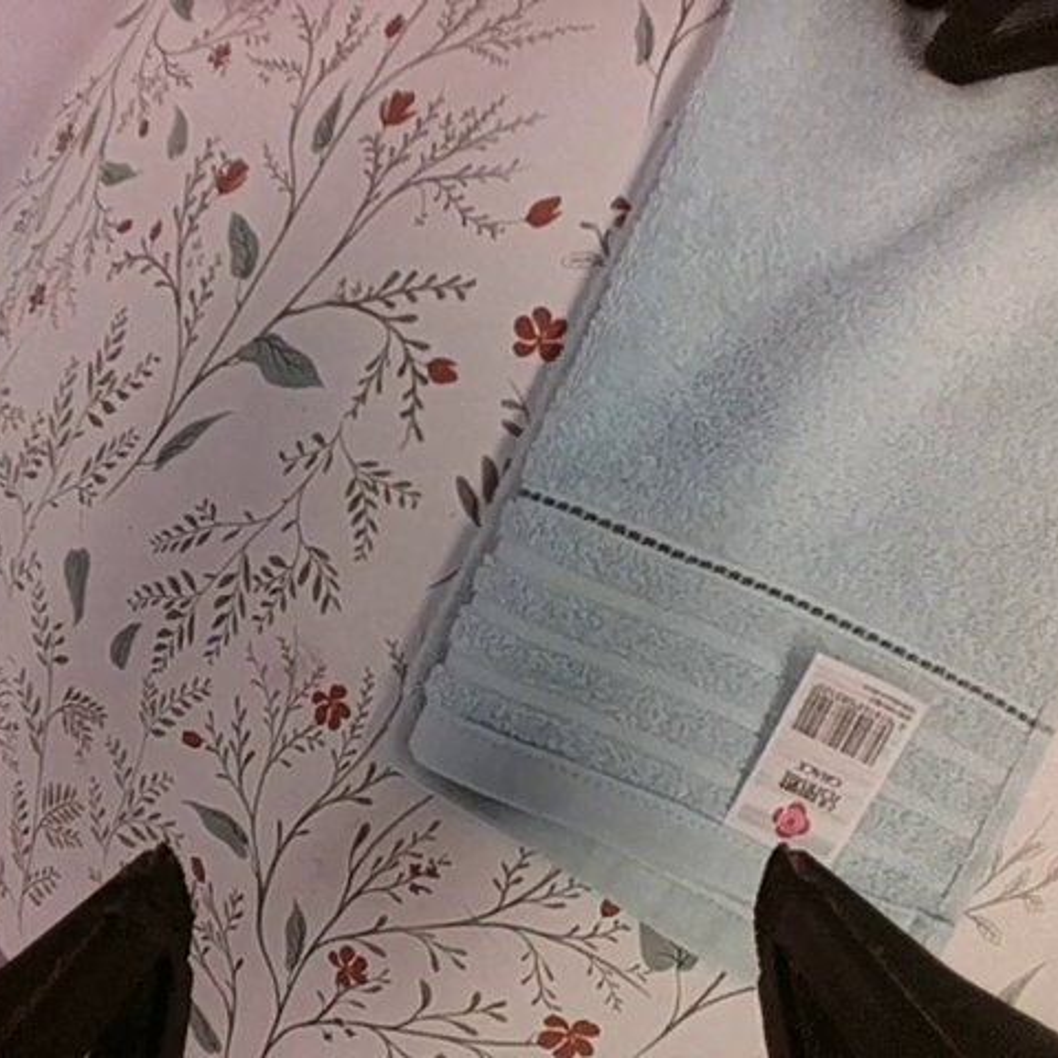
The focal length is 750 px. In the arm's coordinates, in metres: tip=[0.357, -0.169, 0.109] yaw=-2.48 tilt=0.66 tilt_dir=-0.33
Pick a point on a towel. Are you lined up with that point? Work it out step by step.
Towel: pixel (862, 417)
Going straight down, the gripper lands at: (626, 751)
Offset right in the image ≈ 0.063 m
Offset up in the image ≈ 0.083 m
Image right, in the arm's axes = (cos(yaw), sin(yaw)) = (cos(-2.48), sin(-2.48)) = (-0.789, -0.614)
Image up, in the arm's axes = (-sin(yaw), cos(yaw)) = (0.614, -0.789)
Move = offset right × image right + offset up × image up = 0.063 × (-0.789, -0.614) + 0.083 × (0.614, -0.789) = (0.001, -0.104) m
Goal = tip + move = (0.357, -0.169) + (0.001, -0.104) = (0.358, -0.273) m
Length of the move = √(0.001² + (-0.104)²) = 0.104 m
Lined up (within 0.02 m)? 0.104 ≥ 0.02, so no
